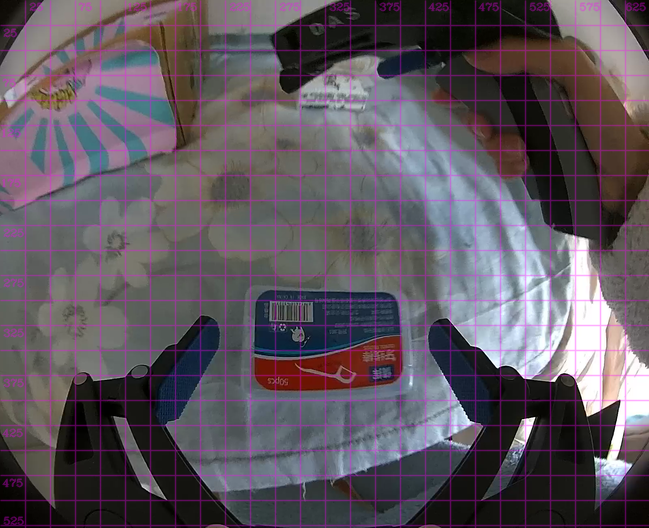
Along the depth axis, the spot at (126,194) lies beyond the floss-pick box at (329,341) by 1.0 in.
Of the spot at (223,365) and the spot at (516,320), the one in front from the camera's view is the spot at (223,365).
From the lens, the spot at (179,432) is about 4.0 in away.
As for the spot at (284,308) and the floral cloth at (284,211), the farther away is the floral cloth at (284,211).
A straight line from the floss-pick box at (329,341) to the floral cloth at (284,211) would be 3.3 in long.
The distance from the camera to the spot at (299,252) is 5.8 in.
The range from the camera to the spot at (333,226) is 6.2 in.
